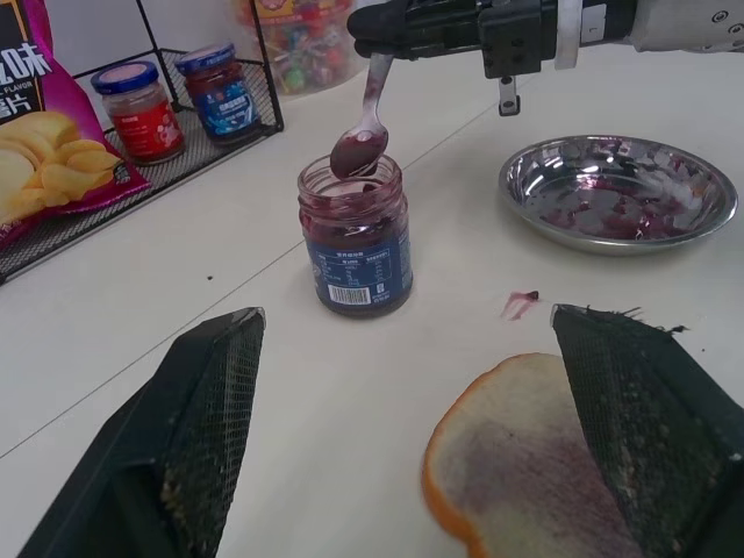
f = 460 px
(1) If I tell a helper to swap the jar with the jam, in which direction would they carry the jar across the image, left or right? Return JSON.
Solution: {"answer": "left"}
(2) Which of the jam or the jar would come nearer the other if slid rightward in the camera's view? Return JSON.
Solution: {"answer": "the jam"}
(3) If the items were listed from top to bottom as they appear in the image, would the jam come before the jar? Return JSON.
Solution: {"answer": "yes"}
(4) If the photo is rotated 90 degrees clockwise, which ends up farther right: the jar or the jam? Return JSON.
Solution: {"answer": "the jam"}
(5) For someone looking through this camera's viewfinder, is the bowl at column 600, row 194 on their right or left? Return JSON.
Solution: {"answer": "right"}
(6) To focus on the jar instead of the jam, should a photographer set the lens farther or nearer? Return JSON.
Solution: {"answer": "nearer"}
